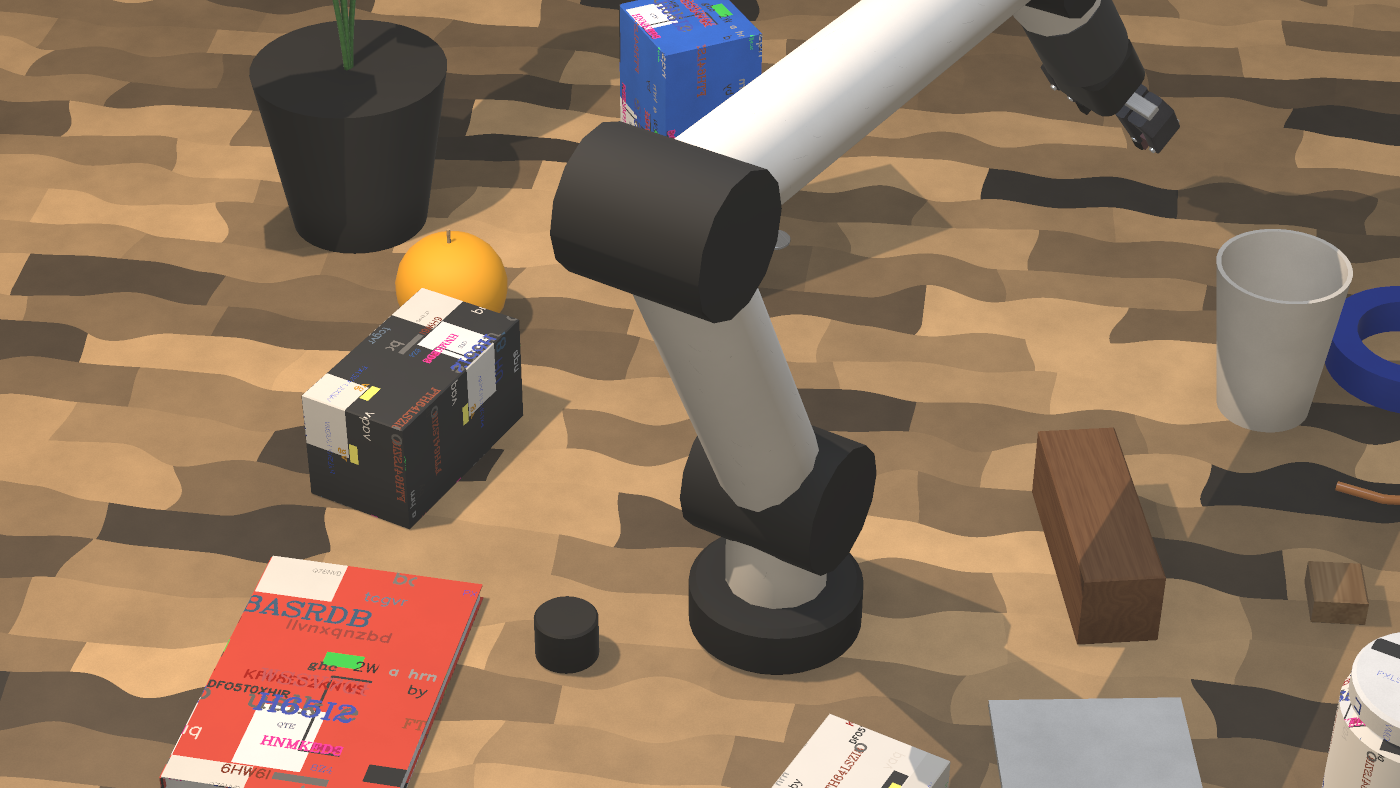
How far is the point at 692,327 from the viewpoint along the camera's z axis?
4.420ft

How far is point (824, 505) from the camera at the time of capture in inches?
59.03

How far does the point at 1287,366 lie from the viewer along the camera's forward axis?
171.2cm

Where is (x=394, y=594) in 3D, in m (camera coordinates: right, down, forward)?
(-0.178, 0.117, 1.604)

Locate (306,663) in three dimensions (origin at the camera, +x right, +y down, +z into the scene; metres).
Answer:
(-0.222, 0.152, 1.556)

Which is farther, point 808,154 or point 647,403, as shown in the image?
point 647,403

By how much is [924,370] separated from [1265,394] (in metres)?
0.22

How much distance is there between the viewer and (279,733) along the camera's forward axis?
1.51m

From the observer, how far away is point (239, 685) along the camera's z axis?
154.1cm

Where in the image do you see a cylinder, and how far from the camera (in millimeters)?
(566,634), 1550 millimeters

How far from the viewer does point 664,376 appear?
179.6cm

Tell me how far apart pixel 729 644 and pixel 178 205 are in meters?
0.62

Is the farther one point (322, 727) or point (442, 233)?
point (442, 233)

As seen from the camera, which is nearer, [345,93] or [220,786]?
[220,786]

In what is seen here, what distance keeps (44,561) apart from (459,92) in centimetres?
59.0

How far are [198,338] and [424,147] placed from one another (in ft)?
0.66

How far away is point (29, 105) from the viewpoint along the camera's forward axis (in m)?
2.07

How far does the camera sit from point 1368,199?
1.97m

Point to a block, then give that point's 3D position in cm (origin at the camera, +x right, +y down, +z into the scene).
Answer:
(1336, 593), at (36.9, 11.6, 159.7)
